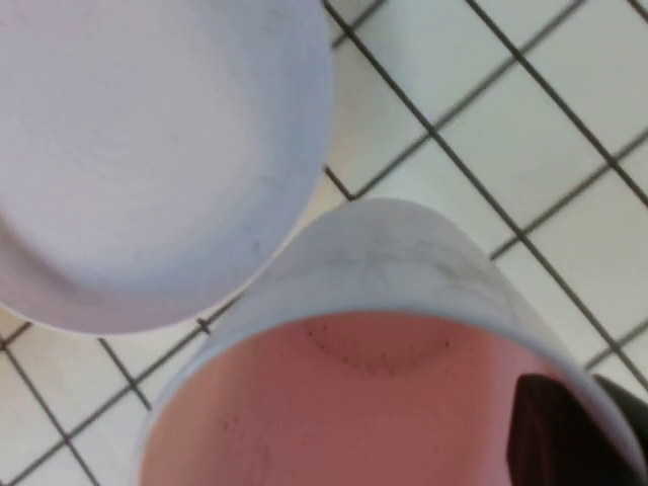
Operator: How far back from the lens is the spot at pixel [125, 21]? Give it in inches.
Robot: 11 in.
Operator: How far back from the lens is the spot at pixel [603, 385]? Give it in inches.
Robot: 4 in.
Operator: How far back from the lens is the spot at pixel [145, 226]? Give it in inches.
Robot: 11 in.
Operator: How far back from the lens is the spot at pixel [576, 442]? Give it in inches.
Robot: 3 in.
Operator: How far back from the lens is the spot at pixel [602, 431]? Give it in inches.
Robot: 4 in.
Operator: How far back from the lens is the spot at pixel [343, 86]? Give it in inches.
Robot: 11 in.
